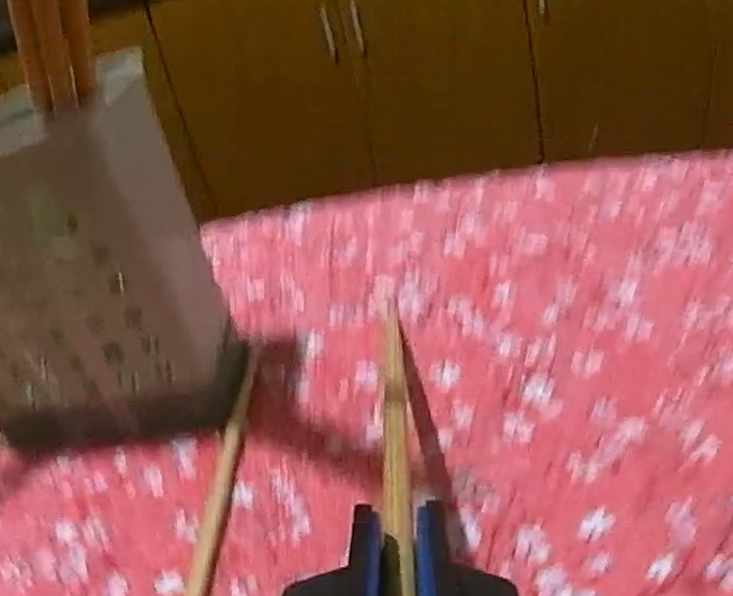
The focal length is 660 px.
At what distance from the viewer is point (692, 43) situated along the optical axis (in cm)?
127.8

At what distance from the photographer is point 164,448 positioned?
0.868 feet

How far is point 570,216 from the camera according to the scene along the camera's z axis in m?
0.34

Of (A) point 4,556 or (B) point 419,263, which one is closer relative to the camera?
(A) point 4,556

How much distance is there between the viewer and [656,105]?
1370mm

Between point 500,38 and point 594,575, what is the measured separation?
1293mm

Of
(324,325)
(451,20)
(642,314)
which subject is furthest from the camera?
(451,20)

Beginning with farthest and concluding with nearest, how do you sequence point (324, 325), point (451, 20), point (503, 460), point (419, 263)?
1. point (451, 20)
2. point (419, 263)
3. point (324, 325)
4. point (503, 460)

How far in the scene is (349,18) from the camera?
1260 millimetres

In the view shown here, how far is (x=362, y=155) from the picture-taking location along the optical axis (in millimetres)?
1437

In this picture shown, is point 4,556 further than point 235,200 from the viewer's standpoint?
No

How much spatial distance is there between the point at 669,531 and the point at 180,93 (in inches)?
53.08

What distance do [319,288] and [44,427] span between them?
0.15 metres

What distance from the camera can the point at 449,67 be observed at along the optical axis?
52.14 inches

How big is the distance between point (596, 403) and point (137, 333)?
17.6 cm

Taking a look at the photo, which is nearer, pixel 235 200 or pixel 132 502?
pixel 132 502

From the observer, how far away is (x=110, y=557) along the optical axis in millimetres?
221

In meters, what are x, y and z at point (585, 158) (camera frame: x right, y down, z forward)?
(0.502, -0.331, 1.451)

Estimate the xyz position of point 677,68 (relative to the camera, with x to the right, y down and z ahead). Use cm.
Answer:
(69.1, -53.6, 131.3)

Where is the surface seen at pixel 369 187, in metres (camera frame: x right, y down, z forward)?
(0.006, -0.250, 1.482)

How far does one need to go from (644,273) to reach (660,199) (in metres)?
0.08

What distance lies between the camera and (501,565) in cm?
18.9

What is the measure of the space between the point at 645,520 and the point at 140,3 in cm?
135.0
